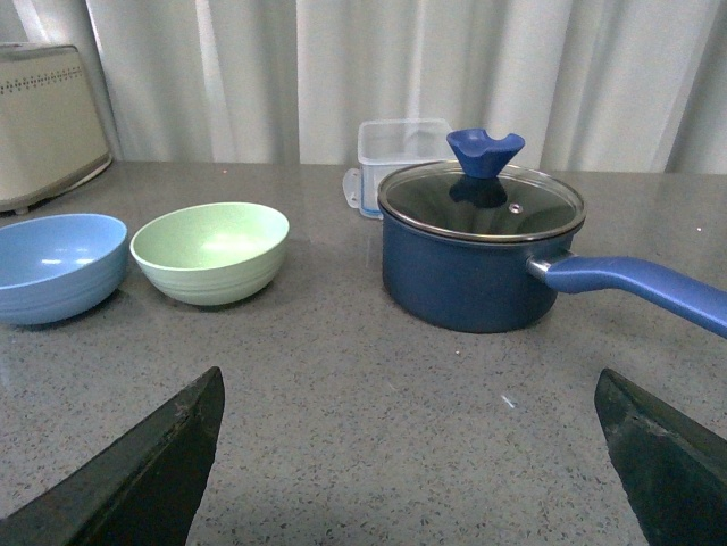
What side-to-side motion aligns the claw with the green bowl near (210,250)?
(1) right 16.3 cm (2) left 16.3 cm
=> 2
what depth is the green bowl near (210,250) at
(1) 209.1 cm (2) 97.5 cm (3) 45.4 cm (4) 21.2 cm
=> 3
